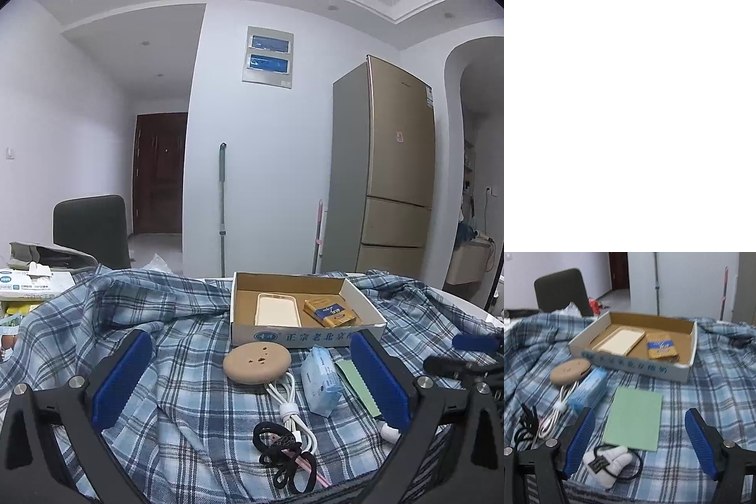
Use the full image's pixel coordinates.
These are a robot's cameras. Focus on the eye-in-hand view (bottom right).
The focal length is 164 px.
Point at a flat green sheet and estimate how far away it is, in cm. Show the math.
Pixel: (635, 419)
Opposite edges: (607, 414), (660, 423)
Apparent size = √((660 - 607)² + (423 - 414)²) = 54 px
Actual size ≈ 7.1 cm
Depth = focal length × actual size / apparent size = 164 × 7.1 / 54 = 21.6 cm
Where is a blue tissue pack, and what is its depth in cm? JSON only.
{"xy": [588, 389], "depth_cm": 21.2}
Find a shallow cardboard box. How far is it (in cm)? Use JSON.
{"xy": [639, 369], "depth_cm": 28.1}
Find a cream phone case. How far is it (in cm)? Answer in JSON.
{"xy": [622, 340], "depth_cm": 37.7}
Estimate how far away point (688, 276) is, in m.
1.158
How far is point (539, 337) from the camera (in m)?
0.361
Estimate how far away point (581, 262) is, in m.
2.417
